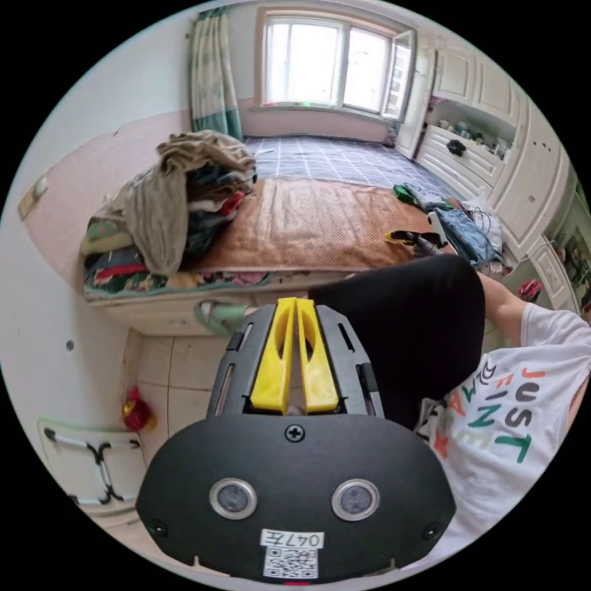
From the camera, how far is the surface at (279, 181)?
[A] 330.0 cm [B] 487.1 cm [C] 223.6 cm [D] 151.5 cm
[D]
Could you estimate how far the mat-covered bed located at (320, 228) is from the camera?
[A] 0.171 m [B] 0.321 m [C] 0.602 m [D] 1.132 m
[D]
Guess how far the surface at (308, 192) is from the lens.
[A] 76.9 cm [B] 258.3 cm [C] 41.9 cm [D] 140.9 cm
[D]
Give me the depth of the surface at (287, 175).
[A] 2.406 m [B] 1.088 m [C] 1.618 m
[C]
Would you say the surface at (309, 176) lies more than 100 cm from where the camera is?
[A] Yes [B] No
[A]
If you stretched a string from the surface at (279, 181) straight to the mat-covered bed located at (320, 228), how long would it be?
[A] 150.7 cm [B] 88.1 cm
[B]
